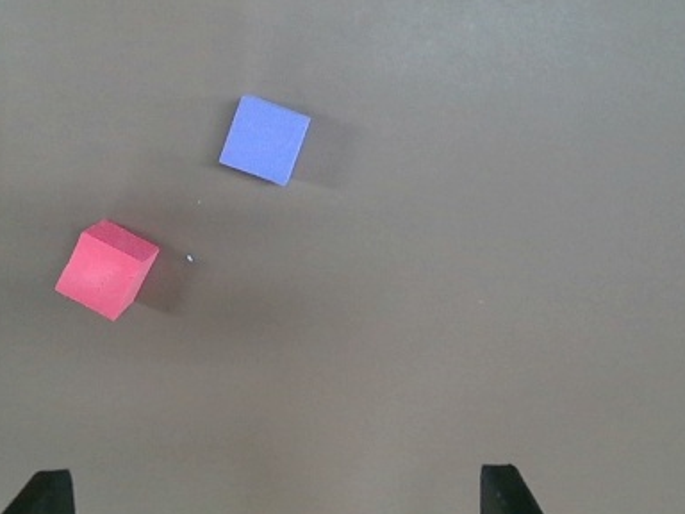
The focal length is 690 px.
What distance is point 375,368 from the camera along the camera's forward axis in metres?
0.683

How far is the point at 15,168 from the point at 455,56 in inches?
16.64

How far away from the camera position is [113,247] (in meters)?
0.597

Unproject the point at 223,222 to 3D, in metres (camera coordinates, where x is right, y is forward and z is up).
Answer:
(-0.112, 0.650, 0.033)

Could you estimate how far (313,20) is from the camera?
60.8 cm

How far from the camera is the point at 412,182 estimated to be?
64.2 centimetres

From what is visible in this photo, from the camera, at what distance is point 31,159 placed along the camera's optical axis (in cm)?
63.6

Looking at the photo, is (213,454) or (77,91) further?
(213,454)

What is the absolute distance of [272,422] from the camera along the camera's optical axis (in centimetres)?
69.6

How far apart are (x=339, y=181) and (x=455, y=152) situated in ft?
0.360

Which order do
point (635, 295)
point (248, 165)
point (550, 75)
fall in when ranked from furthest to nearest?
point (635, 295) → point (550, 75) → point (248, 165)

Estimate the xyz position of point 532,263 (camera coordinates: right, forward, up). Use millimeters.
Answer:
(179, 659, -6)

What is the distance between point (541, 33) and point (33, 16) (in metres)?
0.458

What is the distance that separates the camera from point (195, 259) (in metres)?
0.658

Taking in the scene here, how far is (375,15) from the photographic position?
607mm

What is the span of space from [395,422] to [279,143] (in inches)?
11.98

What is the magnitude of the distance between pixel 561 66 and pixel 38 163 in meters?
0.490

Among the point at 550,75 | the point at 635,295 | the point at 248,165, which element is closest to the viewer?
the point at 248,165

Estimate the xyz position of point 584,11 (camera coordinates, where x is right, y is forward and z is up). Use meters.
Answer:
(0.214, 0.606, 0.217)

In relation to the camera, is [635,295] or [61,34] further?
[635,295]

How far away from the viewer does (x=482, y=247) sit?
65.5 cm

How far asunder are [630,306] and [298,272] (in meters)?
0.319

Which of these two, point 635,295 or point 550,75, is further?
point 635,295
